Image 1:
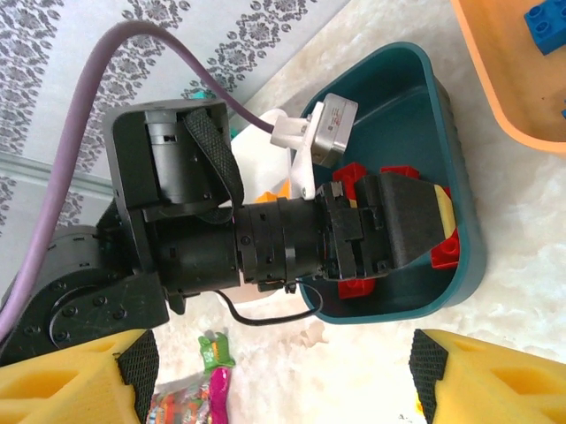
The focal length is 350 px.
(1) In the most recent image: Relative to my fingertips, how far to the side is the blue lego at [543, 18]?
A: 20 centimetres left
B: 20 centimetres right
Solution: B: 20 centimetres right
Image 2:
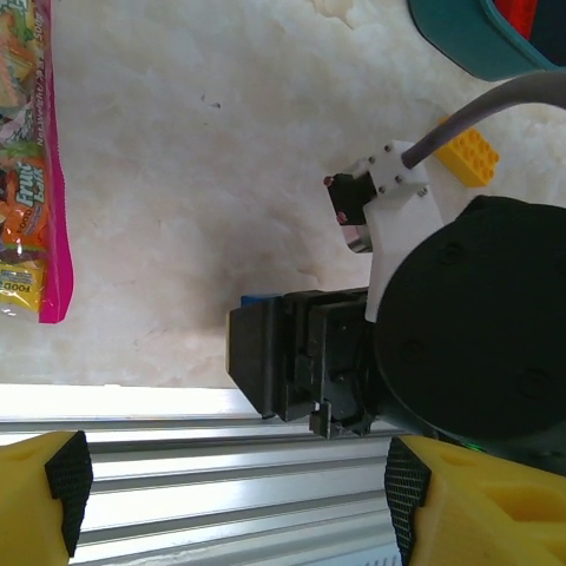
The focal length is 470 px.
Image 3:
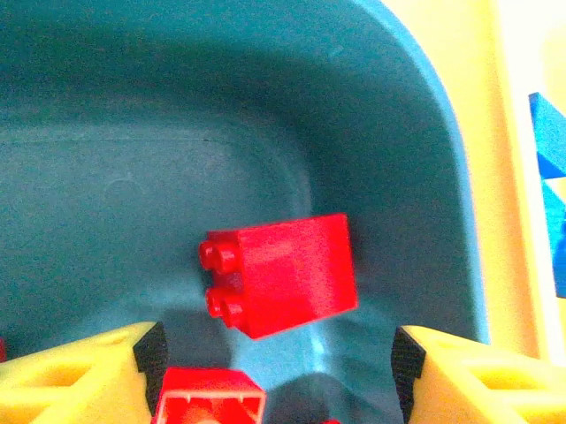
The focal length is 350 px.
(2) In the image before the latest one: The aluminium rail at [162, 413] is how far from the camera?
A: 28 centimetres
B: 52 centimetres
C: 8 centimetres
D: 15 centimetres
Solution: A: 28 centimetres
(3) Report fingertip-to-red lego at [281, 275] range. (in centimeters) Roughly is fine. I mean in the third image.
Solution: 2 centimetres
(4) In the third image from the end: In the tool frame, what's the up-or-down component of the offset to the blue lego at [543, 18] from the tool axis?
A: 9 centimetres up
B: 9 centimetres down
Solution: A: 9 centimetres up
